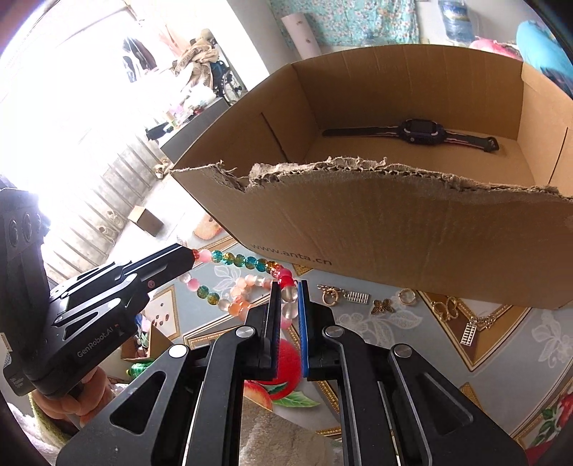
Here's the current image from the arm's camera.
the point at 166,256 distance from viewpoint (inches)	7
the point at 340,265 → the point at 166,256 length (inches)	6
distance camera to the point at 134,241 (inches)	59
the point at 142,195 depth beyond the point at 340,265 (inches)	70
